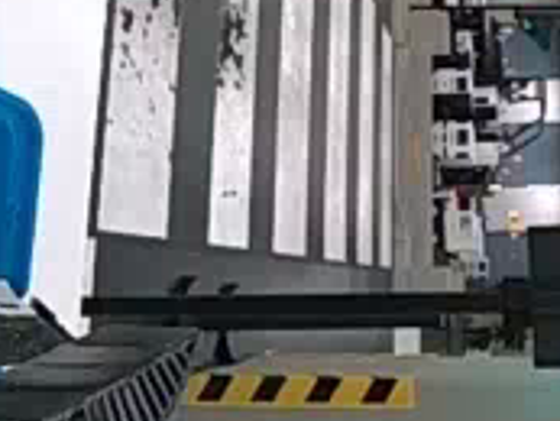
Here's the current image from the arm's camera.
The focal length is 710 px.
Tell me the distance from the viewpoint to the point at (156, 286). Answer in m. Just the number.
2.429
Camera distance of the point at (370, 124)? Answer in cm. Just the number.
577.5
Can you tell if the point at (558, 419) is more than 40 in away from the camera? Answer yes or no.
Yes
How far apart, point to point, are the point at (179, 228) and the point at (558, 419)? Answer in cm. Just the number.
141.5
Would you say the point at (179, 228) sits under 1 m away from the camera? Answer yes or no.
No
